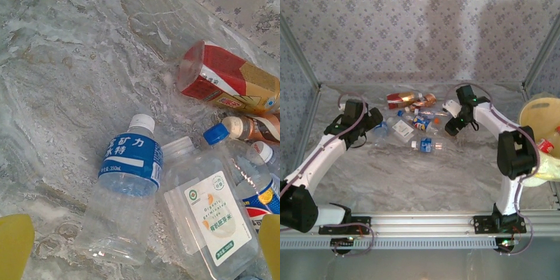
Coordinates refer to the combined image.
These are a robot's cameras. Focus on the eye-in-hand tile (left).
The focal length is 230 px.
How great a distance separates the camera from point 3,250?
7.6 centimetres

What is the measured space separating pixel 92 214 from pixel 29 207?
0.258ft

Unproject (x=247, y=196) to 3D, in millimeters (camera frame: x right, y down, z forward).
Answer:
(135, 71, 289)

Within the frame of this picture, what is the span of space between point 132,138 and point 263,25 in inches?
14.27

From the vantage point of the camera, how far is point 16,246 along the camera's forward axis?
84 mm

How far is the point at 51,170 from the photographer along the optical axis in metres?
0.25

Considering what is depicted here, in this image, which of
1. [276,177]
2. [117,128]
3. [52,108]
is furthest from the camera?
[276,177]

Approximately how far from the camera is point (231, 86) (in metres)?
0.30

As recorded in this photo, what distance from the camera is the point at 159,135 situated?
0.31 meters

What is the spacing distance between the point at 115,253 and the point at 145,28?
307mm

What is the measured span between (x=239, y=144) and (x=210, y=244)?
0.450 feet

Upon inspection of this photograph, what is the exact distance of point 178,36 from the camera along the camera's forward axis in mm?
366

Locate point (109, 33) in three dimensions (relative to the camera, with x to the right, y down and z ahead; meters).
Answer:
(-0.042, -0.148, 0.322)

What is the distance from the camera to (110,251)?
0.18 metres

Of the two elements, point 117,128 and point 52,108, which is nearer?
point 52,108

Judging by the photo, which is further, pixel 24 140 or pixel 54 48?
pixel 54 48

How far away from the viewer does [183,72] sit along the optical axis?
12.90 inches
